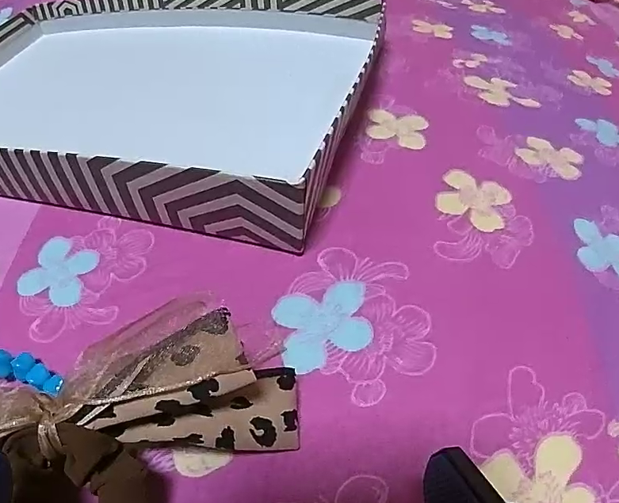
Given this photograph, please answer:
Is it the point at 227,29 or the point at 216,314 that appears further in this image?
the point at 227,29

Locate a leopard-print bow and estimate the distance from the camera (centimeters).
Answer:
(190,392), 12.2 centimeters

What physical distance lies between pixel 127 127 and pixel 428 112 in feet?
0.581

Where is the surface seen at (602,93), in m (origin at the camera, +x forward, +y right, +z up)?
(0.324, 0.237, 0.129)

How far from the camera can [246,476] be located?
13.7 cm

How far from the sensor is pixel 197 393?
0.123 metres

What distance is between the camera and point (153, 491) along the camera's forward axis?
132 mm

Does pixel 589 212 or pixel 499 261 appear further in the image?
pixel 589 212

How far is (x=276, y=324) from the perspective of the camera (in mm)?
176

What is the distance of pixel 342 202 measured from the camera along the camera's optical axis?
0.728 feet

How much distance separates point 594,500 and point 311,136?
0.211 metres

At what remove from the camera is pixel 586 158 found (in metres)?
0.258

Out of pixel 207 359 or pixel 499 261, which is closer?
pixel 207 359

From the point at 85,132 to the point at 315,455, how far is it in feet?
0.753

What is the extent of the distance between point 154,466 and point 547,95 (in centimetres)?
33.3

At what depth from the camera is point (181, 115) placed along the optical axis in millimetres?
274

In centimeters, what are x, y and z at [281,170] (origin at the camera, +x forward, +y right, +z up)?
(23.6, -1.3, 3.9)

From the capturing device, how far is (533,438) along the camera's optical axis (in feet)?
0.480

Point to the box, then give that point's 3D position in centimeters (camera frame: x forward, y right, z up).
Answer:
[166, 203], at (19.5, -5.8, 2.1)
